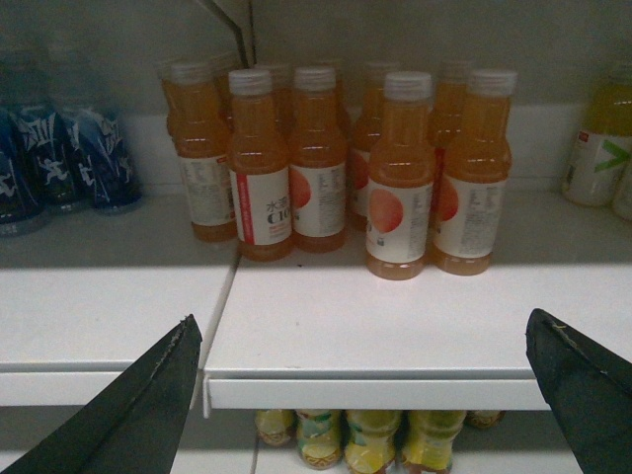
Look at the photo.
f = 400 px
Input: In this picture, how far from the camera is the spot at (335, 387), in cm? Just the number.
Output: 31.4
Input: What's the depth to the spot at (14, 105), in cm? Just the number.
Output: 46.9
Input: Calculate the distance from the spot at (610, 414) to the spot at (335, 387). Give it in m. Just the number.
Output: 0.256
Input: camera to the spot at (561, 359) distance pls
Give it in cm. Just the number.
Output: 8.7
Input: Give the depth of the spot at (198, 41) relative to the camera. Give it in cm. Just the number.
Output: 49.6
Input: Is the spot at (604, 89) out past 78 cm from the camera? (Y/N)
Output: N
